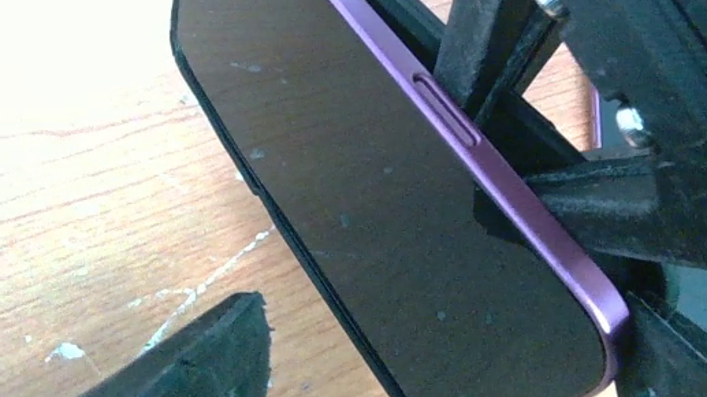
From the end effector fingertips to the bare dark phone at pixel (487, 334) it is 1cm.
